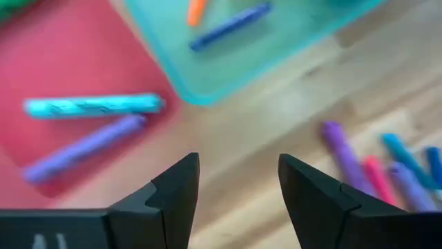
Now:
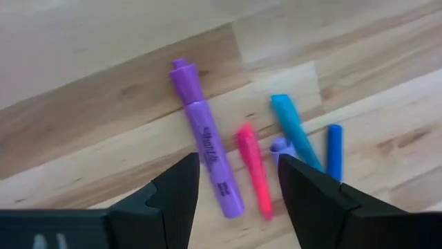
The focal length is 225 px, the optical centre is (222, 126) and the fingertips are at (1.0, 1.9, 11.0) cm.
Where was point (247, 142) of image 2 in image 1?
[375, 168]
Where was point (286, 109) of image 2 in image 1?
[394, 142]
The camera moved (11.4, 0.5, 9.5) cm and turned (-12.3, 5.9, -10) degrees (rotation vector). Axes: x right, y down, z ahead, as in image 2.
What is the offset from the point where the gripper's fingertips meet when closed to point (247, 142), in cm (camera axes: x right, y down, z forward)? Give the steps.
Match in image 1: (375, 168)
Lens distortion: small
Without the rotation = (375, 168) rotated by (12.3, -5.9, 10) degrees = (335, 140)
Disparity in x = 335 - 247 = 88 px
Pixels from centre = 335 - 222 = 113 px
Depth = (focal length * move right - pixels from centre * move ahead) / disparity = (225 * 11.4 - 113 * 9.5) / 88 = (2565 - 1073.5) / 88 = 1491.5 / 88 = 16.9 cm
Right of the camera = (x - centre x) * depth / focal length = (247 - 222) * 16.9 / 225 = 1.9 cm
Down from the camera = (y - centre y) * depth / focal length = (142 - 126) * 16.9 / 225 = 1.2 cm
From the fingertips = (right, down, depth) - fingertips = (1.9, 1.2, 16.9) - (1.0, 1.9, 11.0) = (0.9, -0.7, 5.9) cm
Between the fingers? no
